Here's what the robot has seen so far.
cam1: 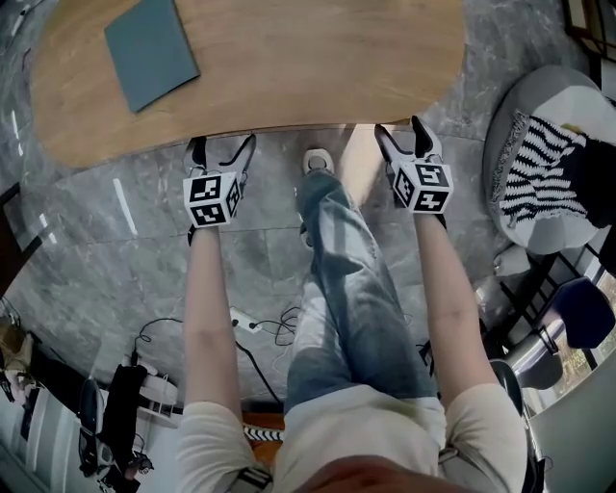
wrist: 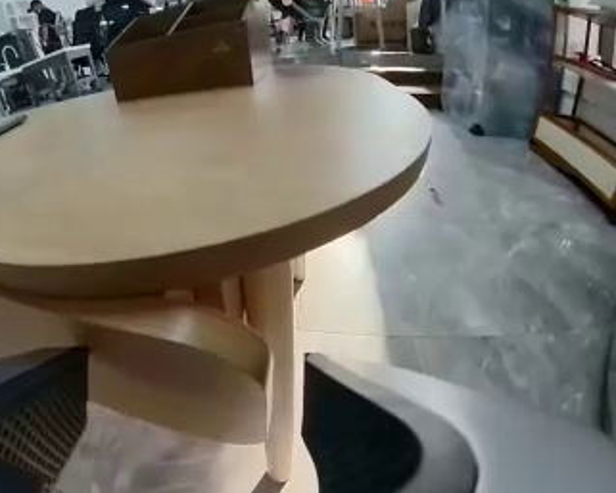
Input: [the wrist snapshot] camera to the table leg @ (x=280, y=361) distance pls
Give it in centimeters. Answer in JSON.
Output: {"estimate_cm": 22.0}
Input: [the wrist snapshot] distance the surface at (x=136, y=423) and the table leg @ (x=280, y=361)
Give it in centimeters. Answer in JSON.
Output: {"estimate_cm": 36.3}
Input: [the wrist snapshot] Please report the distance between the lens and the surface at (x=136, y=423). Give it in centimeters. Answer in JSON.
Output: {"estimate_cm": 38.8}
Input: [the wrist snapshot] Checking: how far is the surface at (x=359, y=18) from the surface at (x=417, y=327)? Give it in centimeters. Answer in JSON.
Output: {"estimate_cm": 331.8}
